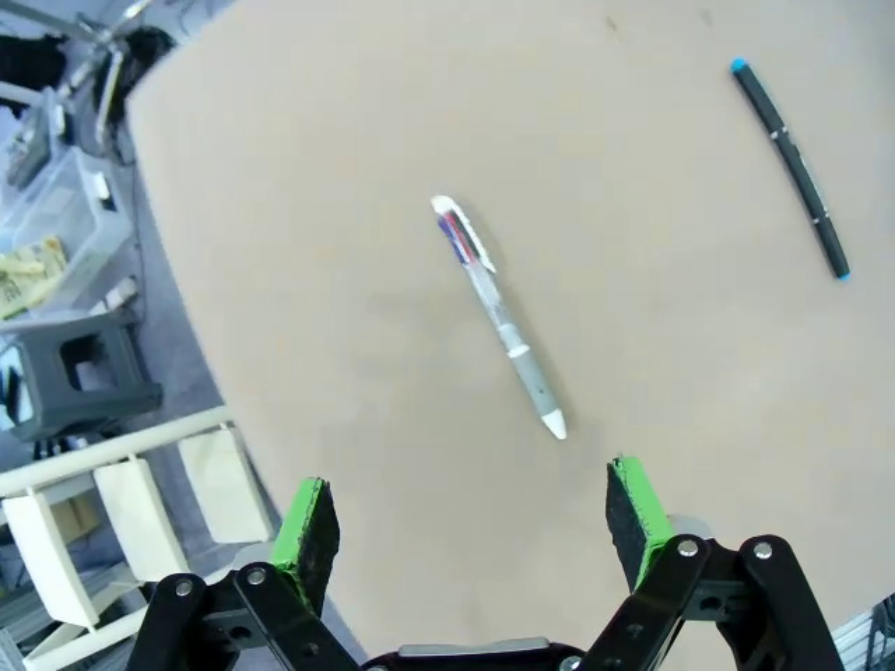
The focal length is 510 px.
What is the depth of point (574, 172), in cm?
24.7
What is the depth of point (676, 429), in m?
0.248
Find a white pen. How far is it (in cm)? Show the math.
Position in the image: (499, 316)
Edge pixels: (440, 196), (567, 435)
Size in the image = sqrt((567 - 440)**2 + (435 - 196)**2) = 271 px
Real size ~ 14.2 cm
Depth = focal length * real size / size in the image = 510 * 14.2 / 271 = 26.7 cm
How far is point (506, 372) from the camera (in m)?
0.266
